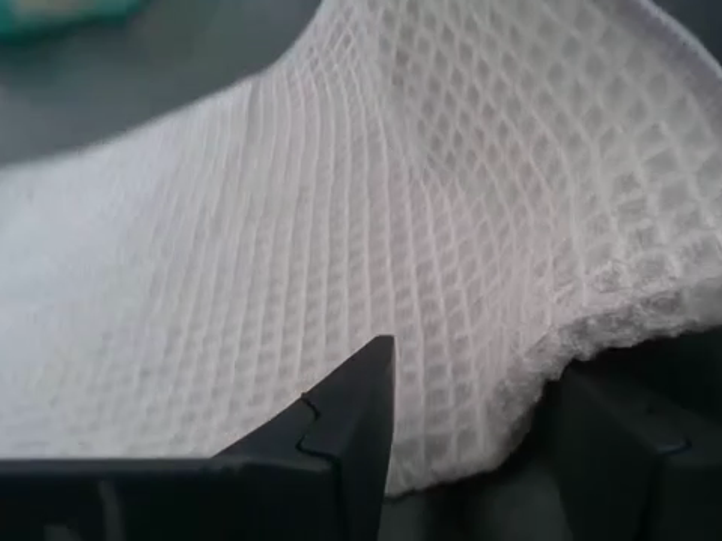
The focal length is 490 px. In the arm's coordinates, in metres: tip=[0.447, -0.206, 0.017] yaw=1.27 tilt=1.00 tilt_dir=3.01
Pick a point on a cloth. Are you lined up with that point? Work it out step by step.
Cloth: at (494, 185)
Going straight down, the gripper lands at: (471, 377)
Error right in the picture ≈ 0.011 m
Error up in the picture ≈ 0.052 m
Picture right, in the arm's axes = (cos(yaw), sin(yaw)) = (cos(1.27), sin(1.27)) = (0.296, 0.955)
Picture up, in the arm's axes = (-sin(yaw), cos(yaw)) = (-0.955, 0.296)
Move = error right × picture right + error up × picture up = 0.011 × (0.296, 0.955) + 0.052 × (-0.955, 0.296) = (-0.046, 0.026) m
Target = tip + move = (0.447, -0.206) + (-0.046, 0.026) = (0.401, -0.180) m
Length of the move = √((-0.046)² + 0.026²) = 0.053 m
Lined up (within 0.02 m)? 0.053 ≥ 0.02, so no
